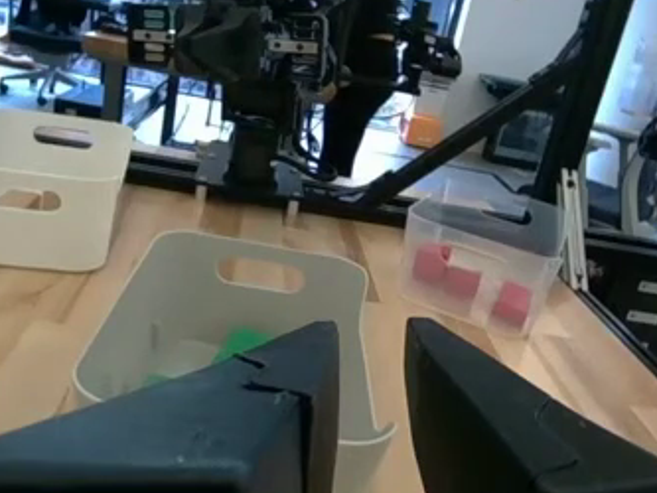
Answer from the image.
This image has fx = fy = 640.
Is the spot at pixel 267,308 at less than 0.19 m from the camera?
no
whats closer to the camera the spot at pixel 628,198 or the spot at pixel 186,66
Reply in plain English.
I'd say the spot at pixel 186,66.
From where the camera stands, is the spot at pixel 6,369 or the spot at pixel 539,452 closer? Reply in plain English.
The closer one is the spot at pixel 539,452.
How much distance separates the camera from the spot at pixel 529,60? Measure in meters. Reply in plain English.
Looks like 4.555 m.
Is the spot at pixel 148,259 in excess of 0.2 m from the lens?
yes
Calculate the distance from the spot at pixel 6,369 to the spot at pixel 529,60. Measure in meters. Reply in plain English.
Roughly 4.694 m in a straight line.
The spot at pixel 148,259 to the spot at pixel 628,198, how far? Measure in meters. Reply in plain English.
Roughly 2.225 m in a straight line.
